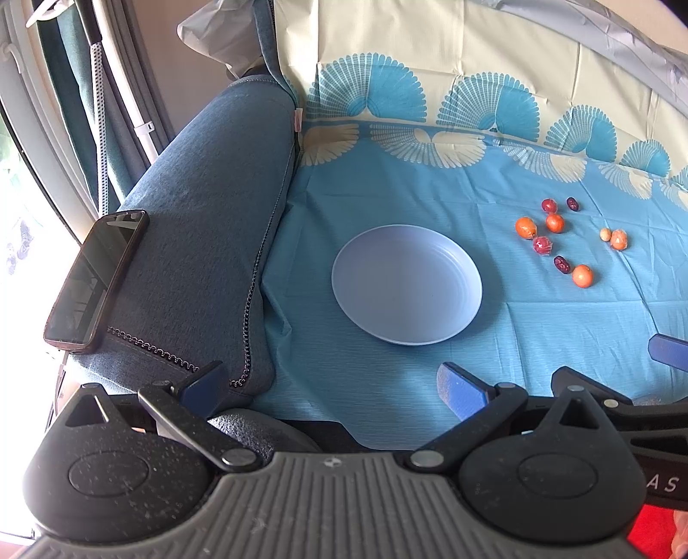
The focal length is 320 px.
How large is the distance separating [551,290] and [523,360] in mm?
139

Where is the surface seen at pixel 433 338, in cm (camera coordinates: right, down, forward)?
(11.6, 6.1, 36.6)

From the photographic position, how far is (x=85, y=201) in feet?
2.622

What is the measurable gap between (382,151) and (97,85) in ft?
2.138

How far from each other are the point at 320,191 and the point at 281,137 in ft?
0.426

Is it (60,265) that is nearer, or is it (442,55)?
(442,55)

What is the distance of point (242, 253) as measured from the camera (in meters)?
0.371

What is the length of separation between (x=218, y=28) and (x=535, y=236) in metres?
0.763

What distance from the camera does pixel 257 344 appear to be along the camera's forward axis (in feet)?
1.130

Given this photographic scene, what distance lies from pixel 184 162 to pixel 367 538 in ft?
1.436

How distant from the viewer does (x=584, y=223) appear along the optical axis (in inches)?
19.22

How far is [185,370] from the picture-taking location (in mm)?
243

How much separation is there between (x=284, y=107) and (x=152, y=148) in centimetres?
38.1

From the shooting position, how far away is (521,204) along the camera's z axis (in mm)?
524

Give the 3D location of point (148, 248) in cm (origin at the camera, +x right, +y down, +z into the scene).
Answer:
(-18.4, -3.8, 27.7)

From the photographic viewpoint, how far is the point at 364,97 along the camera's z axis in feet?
2.005

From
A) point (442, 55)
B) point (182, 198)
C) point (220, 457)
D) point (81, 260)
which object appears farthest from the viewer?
point (442, 55)

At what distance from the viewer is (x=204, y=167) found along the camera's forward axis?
368 mm

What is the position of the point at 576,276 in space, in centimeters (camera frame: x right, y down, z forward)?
(38.0, -1.7, 40.1)

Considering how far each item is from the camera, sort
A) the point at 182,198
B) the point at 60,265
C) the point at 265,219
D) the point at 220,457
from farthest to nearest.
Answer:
1. the point at 60,265
2. the point at 265,219
3. the point at 182,198
4. the point at 220,457

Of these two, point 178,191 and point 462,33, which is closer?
point 178,191

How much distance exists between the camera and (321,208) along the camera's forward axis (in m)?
0.531

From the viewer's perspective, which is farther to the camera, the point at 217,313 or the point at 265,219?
the point at 265,219
